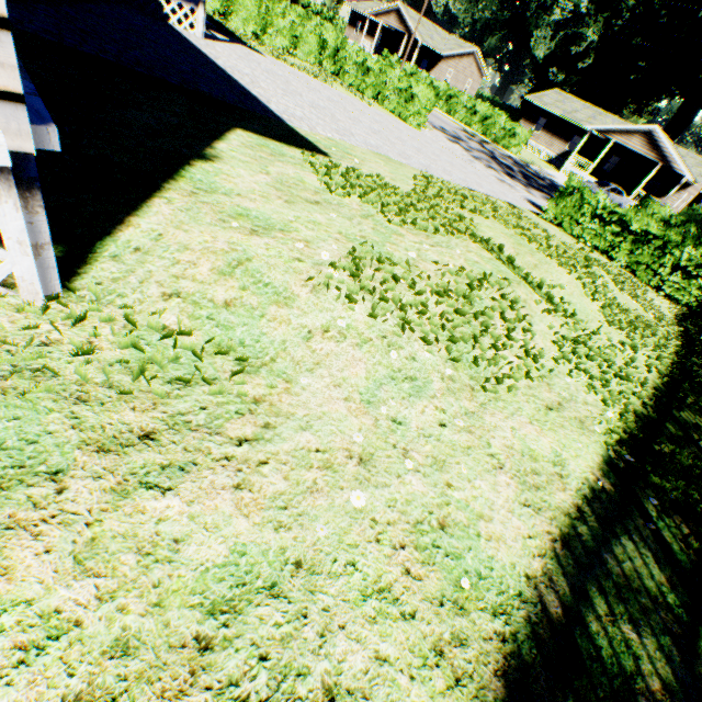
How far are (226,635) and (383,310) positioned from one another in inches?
87.7

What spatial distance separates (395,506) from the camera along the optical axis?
2.13 m

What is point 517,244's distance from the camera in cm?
638

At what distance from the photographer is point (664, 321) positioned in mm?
9344

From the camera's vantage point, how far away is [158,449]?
1.81m

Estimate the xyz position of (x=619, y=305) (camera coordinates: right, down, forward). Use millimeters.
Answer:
(5829, -989, 7629)

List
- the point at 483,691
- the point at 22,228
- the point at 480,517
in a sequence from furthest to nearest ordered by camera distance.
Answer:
the point at 480,517
the point at 22,228
the point at 483,691

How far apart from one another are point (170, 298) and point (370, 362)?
61.3 inches

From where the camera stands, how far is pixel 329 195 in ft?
14.7

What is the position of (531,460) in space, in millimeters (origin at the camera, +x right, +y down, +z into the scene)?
(1538, 930, 2992)

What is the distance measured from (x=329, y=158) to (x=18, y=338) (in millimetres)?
5146

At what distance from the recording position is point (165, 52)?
20.8ft

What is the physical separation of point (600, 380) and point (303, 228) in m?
4.27

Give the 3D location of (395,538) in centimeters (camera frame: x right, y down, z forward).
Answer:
(25, 105, 197)

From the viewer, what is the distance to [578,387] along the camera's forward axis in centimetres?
430

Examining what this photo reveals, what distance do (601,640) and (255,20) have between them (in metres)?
29.4

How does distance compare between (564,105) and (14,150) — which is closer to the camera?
(14,150)

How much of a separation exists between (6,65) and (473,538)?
10.7ft

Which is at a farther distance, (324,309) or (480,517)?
(324,309)

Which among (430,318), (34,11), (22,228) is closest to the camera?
(22,228)

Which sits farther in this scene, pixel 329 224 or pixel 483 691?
pixel 329 224

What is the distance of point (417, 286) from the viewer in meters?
3.67

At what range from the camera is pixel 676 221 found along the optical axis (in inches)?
1017
